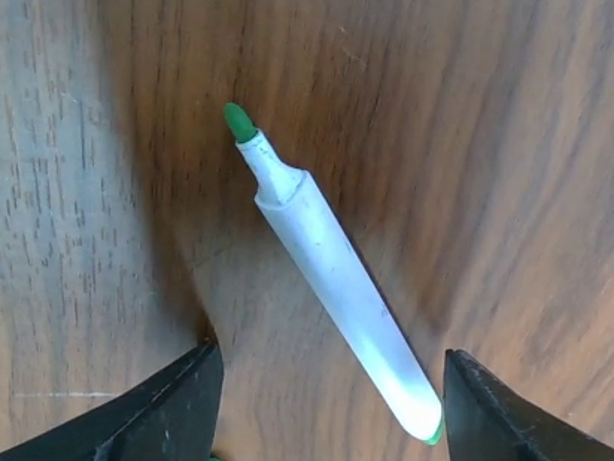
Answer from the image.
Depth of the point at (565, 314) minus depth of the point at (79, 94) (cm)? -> 4.2 cm
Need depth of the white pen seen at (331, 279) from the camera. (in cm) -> 13.4 cm
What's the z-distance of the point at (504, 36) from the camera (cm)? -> 11.3 cm
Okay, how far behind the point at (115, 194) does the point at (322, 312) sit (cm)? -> 2.2 cm
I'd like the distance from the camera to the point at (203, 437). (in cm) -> 13.1 cm
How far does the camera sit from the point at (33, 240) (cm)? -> 12.8 cm
